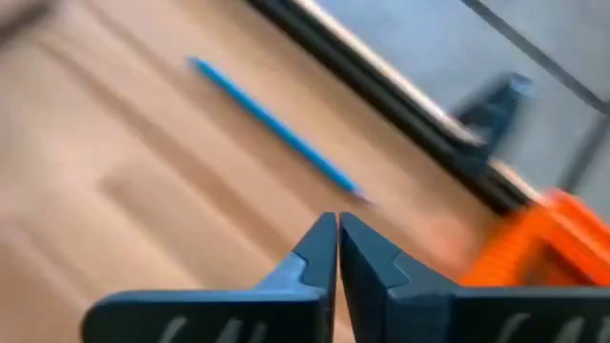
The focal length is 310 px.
Q: How far does the spot at pixel [181, 36] lie from the point of view of this shot? Roughly is fine.
A: Roughly 25 cm from the viewpoint.
Q: How far does the spot at pixel [580, 309] lie from the point of view of this shot? Roughly is fine.
A: Roughly 4 cm from the viewpoint.
Q: How far does the spot at pixel [420, 151] lie from the point of view of this shot? Roughly is fine.
A: Roughly 26 cm from the viewpoint.
